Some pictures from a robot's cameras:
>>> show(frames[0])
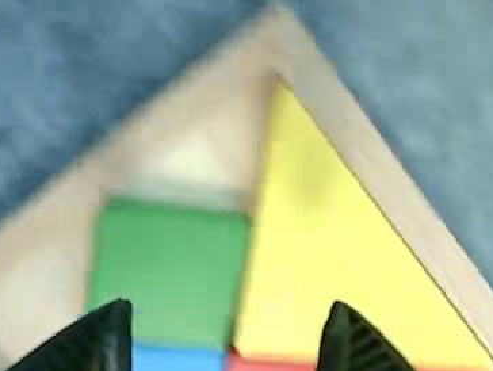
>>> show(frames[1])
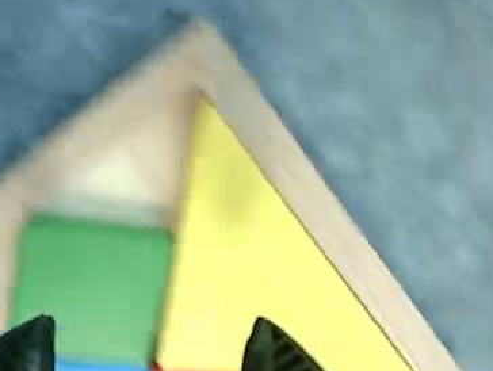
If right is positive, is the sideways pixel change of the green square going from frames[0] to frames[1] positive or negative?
negative

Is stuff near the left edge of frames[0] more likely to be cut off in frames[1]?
yes

